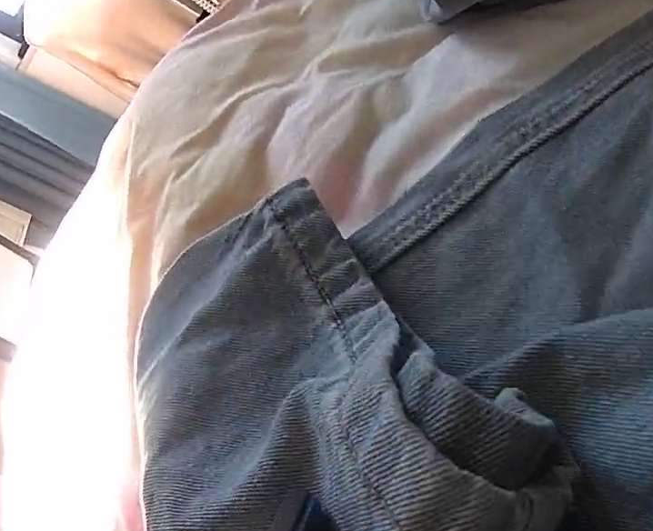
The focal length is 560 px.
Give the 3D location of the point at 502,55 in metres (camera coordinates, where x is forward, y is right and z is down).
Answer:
(0.214, 0.069, -0.090)

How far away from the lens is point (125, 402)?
11.99 inches

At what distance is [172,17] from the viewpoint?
1.143 meters

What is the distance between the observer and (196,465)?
13.5cm

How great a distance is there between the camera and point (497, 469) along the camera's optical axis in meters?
0.094

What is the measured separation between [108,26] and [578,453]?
1.227 m

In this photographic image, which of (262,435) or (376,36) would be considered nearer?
(262,435)

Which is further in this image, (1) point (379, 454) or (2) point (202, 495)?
(2) point (202, 495)

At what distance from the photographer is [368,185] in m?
0.235

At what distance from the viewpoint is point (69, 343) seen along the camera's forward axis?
0.400 m

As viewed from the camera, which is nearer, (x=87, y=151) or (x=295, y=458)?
(x=295, y=458)

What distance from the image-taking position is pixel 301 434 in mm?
122

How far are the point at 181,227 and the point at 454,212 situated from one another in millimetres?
174

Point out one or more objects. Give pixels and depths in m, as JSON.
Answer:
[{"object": "pink-sheeted bed", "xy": [276, 45], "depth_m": 0.343}, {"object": "bunched leg hem", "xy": [386, 472], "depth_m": 0.099}]

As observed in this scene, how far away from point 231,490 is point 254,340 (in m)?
0.042

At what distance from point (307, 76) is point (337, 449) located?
24.5 cm

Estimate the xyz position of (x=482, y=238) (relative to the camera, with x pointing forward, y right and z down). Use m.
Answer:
(0.173, 0.049, -0.009)

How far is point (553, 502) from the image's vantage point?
0.088 metres
